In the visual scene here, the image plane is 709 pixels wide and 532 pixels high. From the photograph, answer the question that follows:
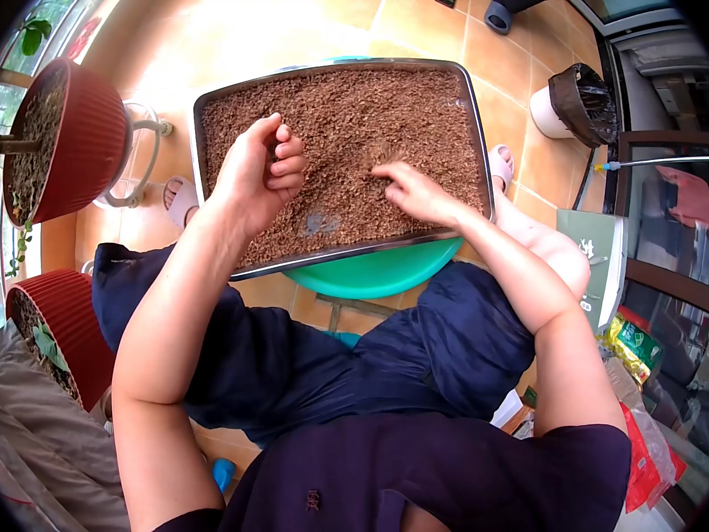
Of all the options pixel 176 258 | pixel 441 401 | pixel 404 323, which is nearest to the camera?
pixel 176 258

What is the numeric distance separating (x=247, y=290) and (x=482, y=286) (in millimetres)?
581

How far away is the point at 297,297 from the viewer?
73.0 cm

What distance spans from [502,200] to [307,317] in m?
0.60

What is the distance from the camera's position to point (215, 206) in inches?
8.30

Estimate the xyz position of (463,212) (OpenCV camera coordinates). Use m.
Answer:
(0.155, -0.076, 0.361)

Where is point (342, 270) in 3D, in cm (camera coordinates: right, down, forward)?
(-2.3, 0.8, 55.7)

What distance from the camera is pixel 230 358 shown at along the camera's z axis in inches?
11.75

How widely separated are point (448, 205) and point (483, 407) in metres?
0.34

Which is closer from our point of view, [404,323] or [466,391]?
[466,391]

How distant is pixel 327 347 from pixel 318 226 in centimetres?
22.9

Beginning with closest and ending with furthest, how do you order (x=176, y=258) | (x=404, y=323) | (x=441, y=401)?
(x=176, y=258)
(x=441, y=401)
(x=404, y=323)

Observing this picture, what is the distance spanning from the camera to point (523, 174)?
761 mm

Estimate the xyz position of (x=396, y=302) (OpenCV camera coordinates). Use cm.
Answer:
(12.2, 10.6, 77.4)

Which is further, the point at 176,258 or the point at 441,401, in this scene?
the point at 441,401

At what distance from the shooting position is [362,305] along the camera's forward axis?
72.7cm

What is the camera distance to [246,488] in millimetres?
181

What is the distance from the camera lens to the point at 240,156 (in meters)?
0.21

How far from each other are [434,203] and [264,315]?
1.071 ft

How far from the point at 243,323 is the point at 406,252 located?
0.37m

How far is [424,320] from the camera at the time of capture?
46.7 cm

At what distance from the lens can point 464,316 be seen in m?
0.42
